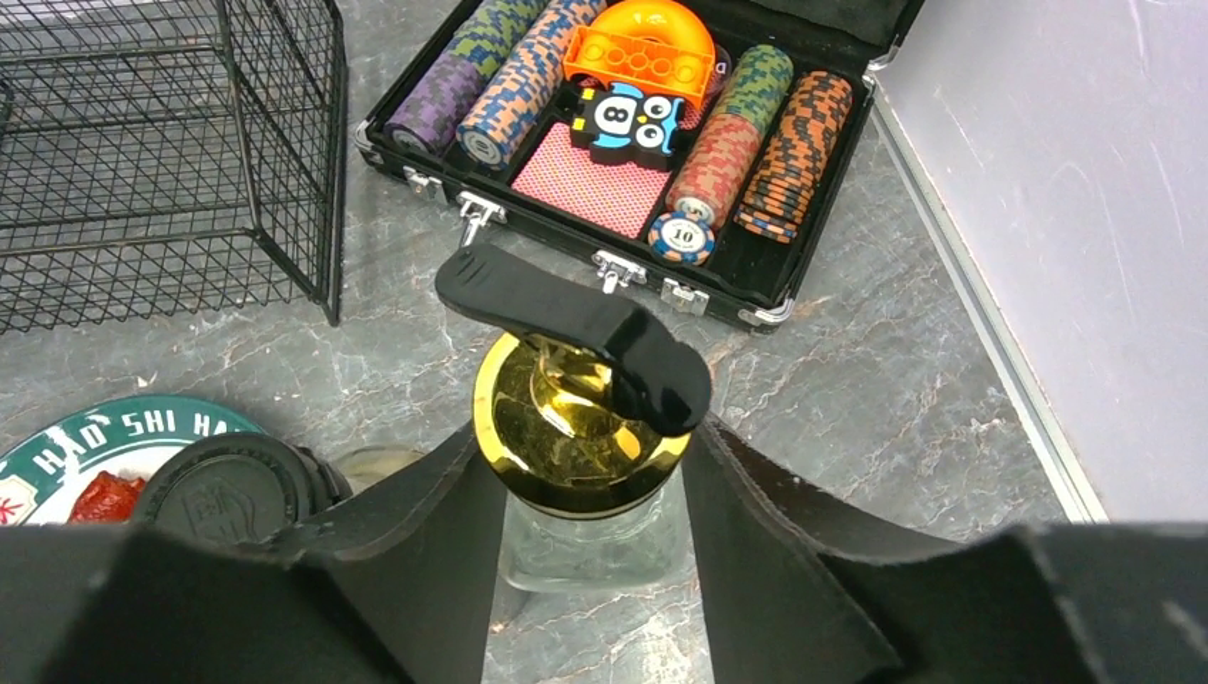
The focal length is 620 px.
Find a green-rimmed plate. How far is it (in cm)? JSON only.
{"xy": [118, 438], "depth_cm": 34.3}
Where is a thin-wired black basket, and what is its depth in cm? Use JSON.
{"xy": [174, 99], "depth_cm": 45.1}
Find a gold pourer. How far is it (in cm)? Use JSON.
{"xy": [589, 385], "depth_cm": 10.5}
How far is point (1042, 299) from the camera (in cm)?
40.3
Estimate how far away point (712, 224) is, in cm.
38.7
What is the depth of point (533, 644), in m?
0.319
